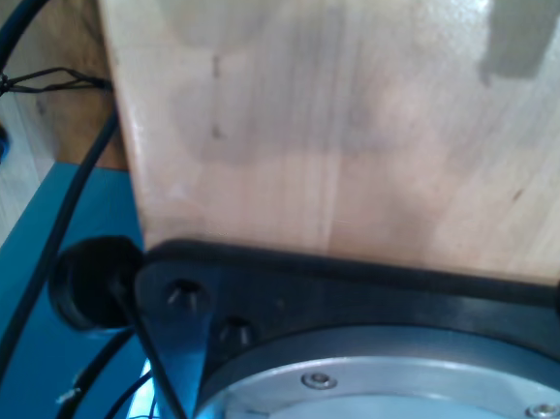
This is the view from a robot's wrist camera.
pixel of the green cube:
not found
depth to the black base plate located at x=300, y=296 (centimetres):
13.4
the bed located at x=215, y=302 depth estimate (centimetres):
no bed in this image
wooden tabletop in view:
yes
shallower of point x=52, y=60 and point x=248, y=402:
point x=248, y=402
